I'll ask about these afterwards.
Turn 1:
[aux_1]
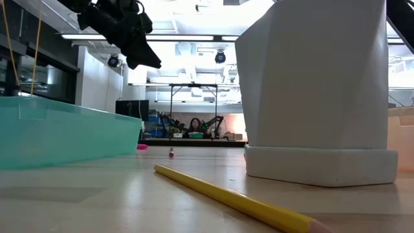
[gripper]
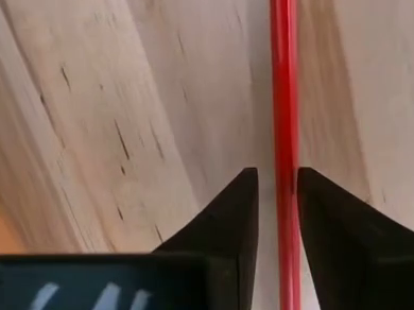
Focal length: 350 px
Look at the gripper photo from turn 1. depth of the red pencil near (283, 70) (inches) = 4.1
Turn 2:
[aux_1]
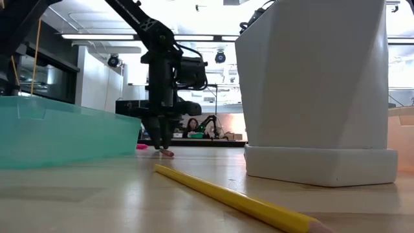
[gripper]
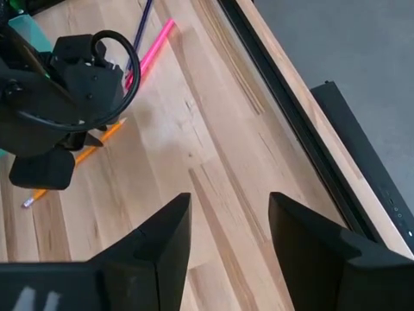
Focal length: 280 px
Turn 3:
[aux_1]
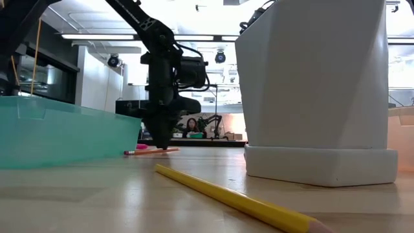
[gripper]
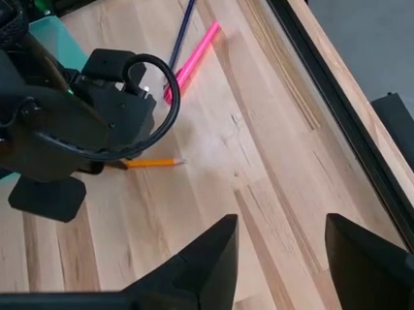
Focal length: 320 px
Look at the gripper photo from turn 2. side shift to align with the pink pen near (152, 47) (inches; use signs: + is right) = -3.8
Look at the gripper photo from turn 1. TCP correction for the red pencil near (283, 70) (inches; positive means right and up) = (+0.0, +1.3)
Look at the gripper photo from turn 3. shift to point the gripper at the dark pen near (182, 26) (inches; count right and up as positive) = (-4.7, +3.7)
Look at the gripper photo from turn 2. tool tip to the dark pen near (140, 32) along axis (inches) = 15.6
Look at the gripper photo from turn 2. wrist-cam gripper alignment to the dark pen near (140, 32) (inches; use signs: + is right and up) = (-4.7, +3.3)
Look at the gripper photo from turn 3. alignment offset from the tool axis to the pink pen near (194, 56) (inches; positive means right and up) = (-3.8, +2.1)
